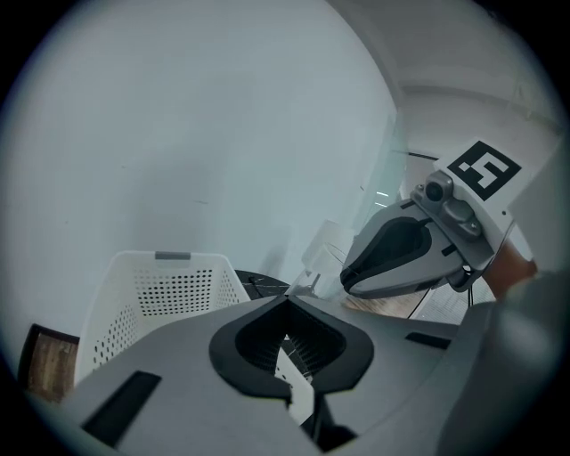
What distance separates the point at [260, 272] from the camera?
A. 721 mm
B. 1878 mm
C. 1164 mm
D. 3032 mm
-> A. 721 mm
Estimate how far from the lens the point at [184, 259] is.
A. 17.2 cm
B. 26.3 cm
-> B. 26.3 cm
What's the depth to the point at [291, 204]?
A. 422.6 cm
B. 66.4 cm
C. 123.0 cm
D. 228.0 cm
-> B. 66.4 cm
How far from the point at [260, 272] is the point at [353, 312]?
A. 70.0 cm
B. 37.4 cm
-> A. 70.0 cm
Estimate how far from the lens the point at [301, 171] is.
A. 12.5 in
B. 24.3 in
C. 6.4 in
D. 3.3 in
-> B. 24.3 in
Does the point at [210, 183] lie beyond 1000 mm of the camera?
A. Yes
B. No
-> B. No
